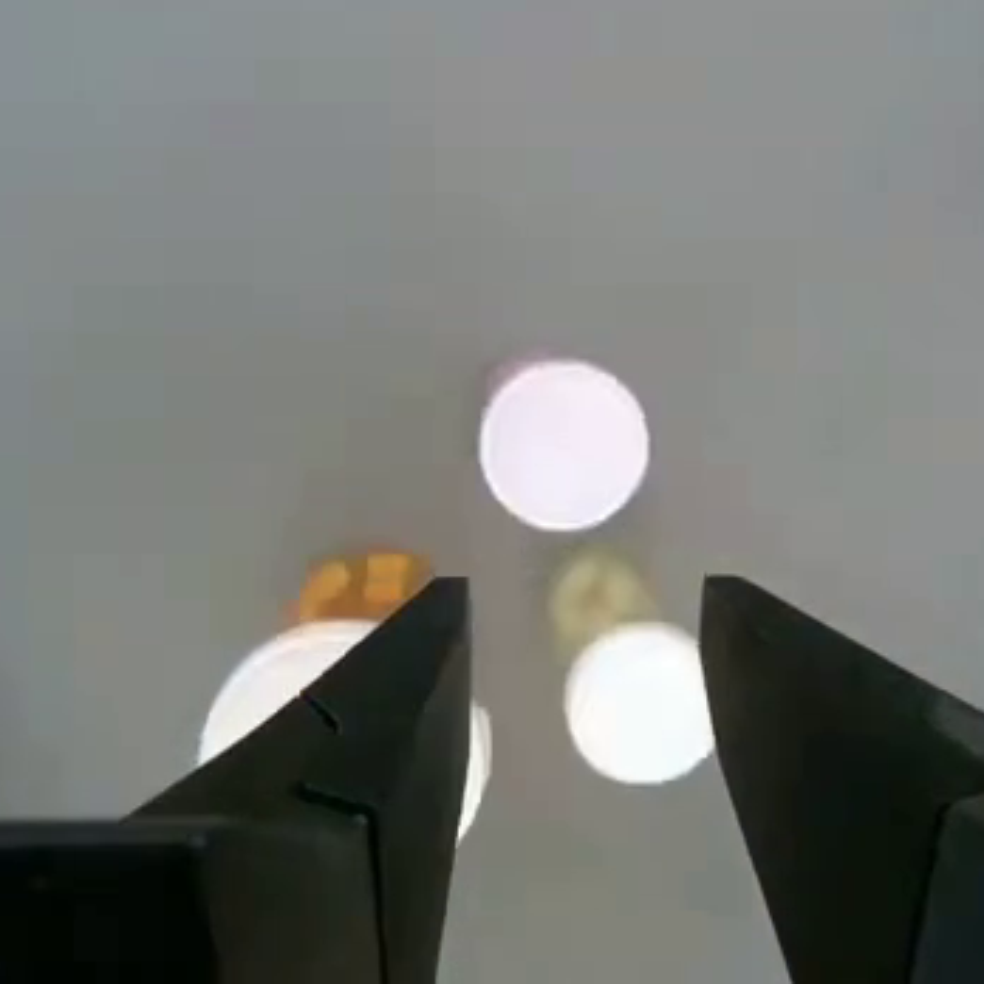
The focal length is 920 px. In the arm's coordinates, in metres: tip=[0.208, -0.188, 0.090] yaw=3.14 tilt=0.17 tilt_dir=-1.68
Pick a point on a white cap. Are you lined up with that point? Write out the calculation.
White cap: pixel (566, 436)
Going straight down, the gripper lands at: (585, 548)
Gap right in the image ≈ -0.003 m
Gap up in the image ≈ 0.017 m
Image right, in the arm's axes = (cos(yaw), sin(yaw)) = (cos(3.14), sin(3.14)) = (-1.000, 0.002)
Image up, in the arm's axes = (-sin(yaw), cos(yaw)) = (-0.002, -1.000)
Move = gap right × image right + gap up × image up = -0.003 × (-1.000, 0.002) + 0.017 × (-0.002, -1.000) = (0.003, -0.017) m
New position = tip + move = (0.208, -0.188) + (0.003, -0.017) = (0.211, -0.205) m
Distance to move = √(0.003² + (-0.017)²) = 0.017 m
Lined up (within 0.02 m)? 0.017 < 0.02, so yes
